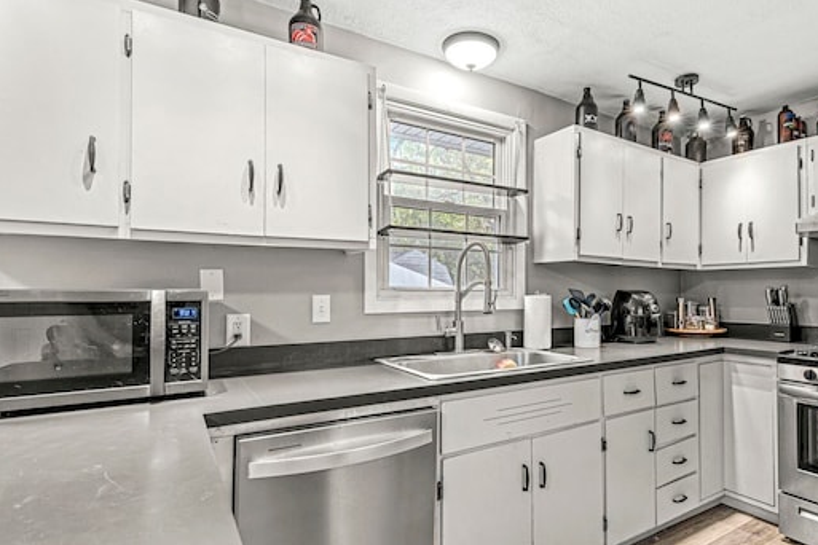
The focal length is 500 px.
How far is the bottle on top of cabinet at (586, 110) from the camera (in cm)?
285.4
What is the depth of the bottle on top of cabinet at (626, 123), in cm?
309.1
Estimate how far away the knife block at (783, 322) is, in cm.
315.8
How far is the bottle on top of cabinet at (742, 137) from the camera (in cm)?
326.7
